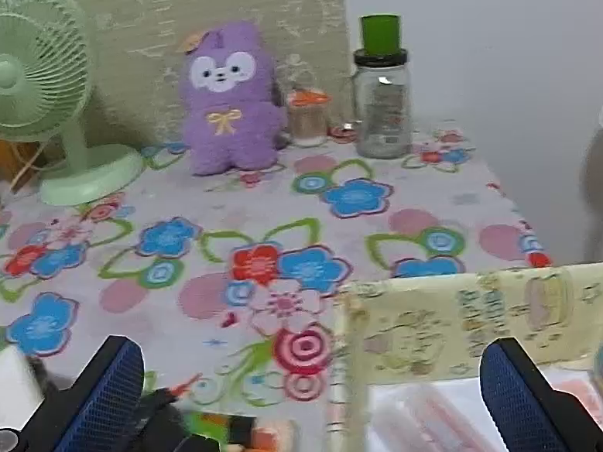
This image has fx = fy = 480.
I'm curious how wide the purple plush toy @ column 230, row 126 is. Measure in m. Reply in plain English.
The purple plush toy @ column 230, row 126 is roughly 0.125 meters across.
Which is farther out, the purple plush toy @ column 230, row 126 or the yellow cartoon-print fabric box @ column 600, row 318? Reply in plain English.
Between the purple plush toy @ column 230, row 126 and the yellow cartoon-print fabric box @ column 600, row 318, the one lying at greater depth is the purple plush toy.
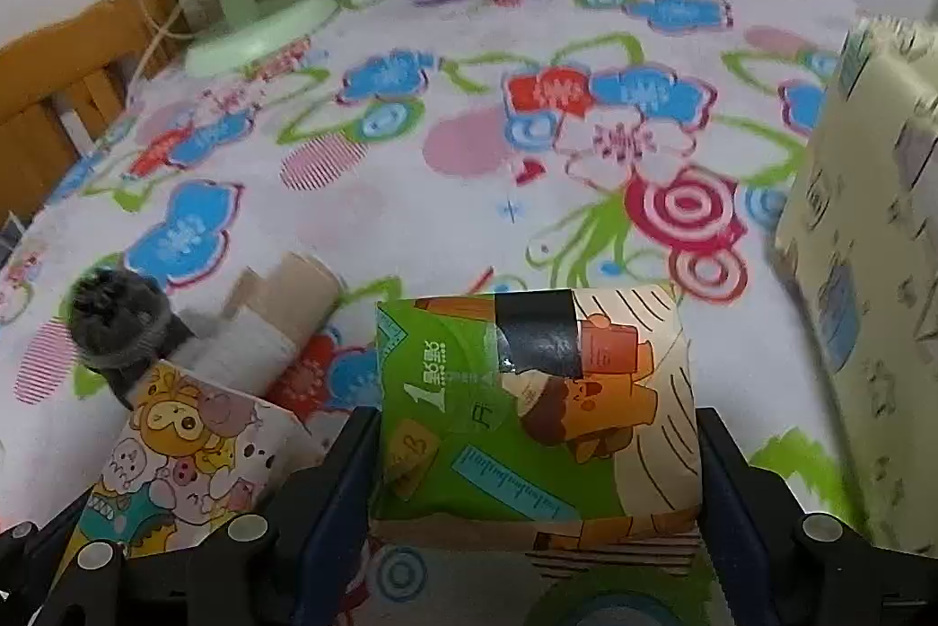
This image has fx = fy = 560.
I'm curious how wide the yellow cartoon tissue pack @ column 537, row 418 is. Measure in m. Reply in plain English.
The yellow cartoon tissue pack @ column 537, row 418 is roughly 0.062 meters across.
